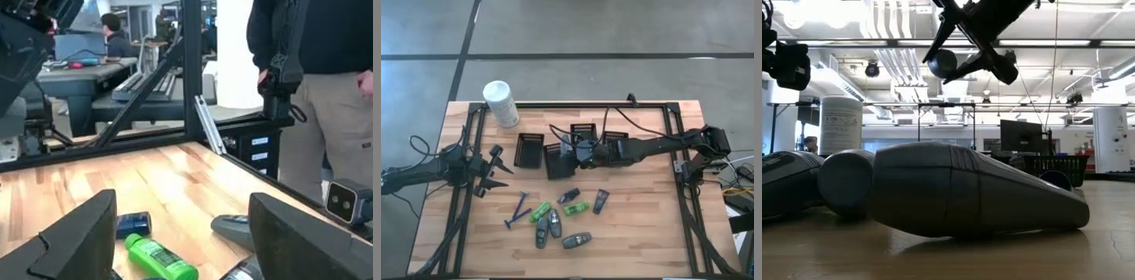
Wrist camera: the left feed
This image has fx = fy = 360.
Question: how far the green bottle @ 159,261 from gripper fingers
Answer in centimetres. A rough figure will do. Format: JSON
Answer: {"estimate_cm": 28}

